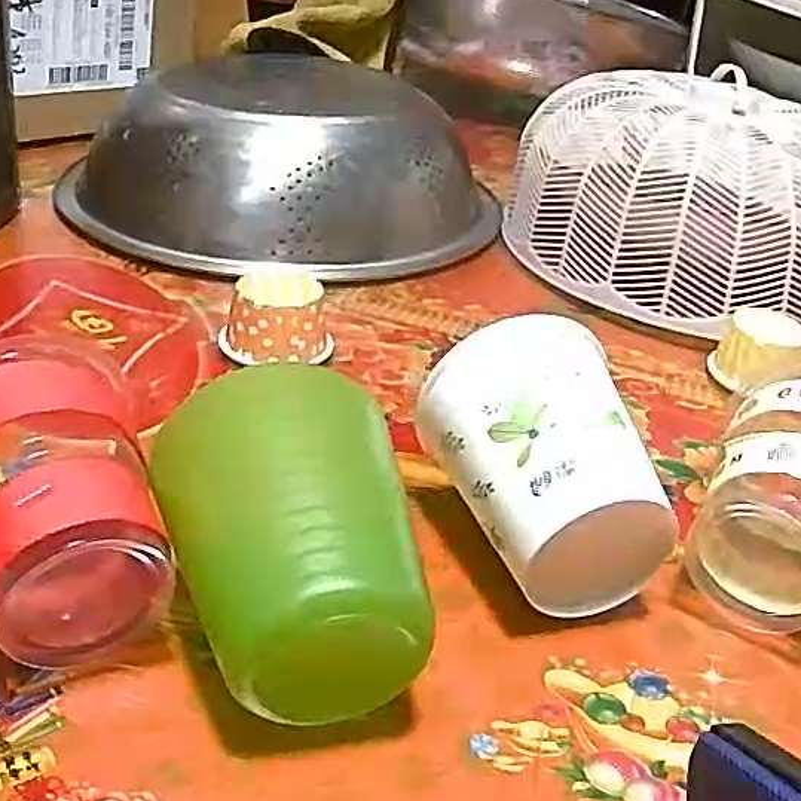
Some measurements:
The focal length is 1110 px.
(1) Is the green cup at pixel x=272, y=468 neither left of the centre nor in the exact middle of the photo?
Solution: No
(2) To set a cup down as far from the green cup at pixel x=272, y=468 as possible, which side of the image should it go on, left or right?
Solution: Right
